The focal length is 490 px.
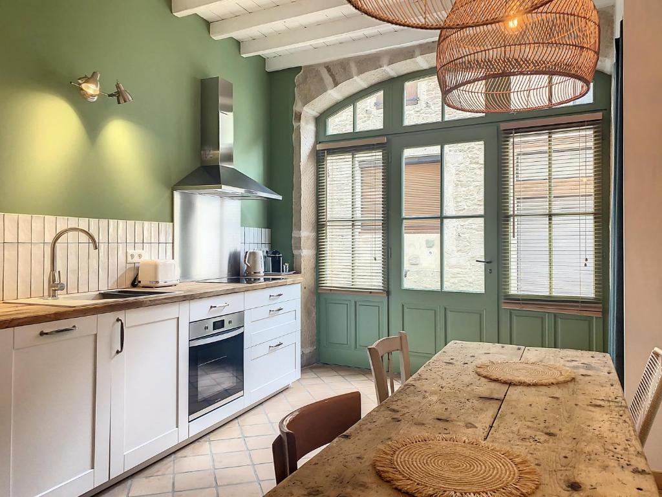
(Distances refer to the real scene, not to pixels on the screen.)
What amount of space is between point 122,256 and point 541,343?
3.21m

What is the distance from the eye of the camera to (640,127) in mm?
2525

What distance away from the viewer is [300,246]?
474cm

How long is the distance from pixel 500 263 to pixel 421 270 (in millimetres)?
694

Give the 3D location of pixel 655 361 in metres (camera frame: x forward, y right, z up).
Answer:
(1.77, 1.16, -0.40)

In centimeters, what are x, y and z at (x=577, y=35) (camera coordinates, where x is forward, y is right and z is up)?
(173, 86, 74)

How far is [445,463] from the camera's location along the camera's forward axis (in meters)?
1.12

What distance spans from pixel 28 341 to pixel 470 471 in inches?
71.6

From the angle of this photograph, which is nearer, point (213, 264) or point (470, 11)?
point (470, 11)

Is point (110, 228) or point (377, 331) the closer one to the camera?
point (110, 228)

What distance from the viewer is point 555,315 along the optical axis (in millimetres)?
3891

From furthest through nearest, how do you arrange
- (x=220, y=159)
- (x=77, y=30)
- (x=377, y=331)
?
1. (x=377, y=331)
2. (x=220, y=159)
3. (x=77, y=30)

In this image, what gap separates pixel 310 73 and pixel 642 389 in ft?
12.7

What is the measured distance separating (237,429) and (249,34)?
3.23 m

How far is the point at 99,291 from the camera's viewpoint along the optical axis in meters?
3.04

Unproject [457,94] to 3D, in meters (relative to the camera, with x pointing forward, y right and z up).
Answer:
(2.18, 0.56, 0.68)

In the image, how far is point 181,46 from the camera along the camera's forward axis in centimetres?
377

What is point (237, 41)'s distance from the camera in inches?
175

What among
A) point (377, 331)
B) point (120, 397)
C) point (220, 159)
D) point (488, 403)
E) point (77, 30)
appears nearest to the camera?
point (488, 403)

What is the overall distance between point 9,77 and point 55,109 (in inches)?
10.7

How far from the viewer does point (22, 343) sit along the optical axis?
2.01 meters

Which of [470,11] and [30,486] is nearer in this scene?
[470,11]

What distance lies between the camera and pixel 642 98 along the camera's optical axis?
8.25 feet
